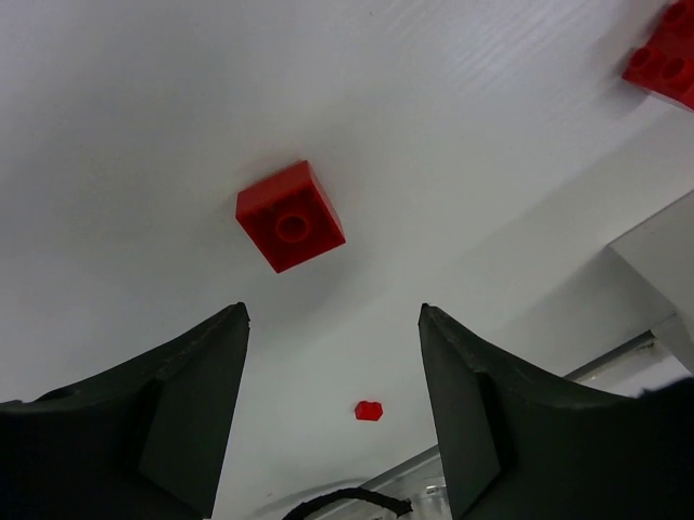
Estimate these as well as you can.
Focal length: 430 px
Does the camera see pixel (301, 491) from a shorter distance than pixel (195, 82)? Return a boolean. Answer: False
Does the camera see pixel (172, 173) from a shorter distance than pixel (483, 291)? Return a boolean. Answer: True
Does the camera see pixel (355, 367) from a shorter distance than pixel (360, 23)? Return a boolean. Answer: False
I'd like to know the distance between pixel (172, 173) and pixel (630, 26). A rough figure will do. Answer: 18 centimeters
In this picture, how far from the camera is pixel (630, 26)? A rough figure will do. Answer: 16 centimeters
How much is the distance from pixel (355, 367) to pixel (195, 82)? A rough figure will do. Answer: 18 centimeters
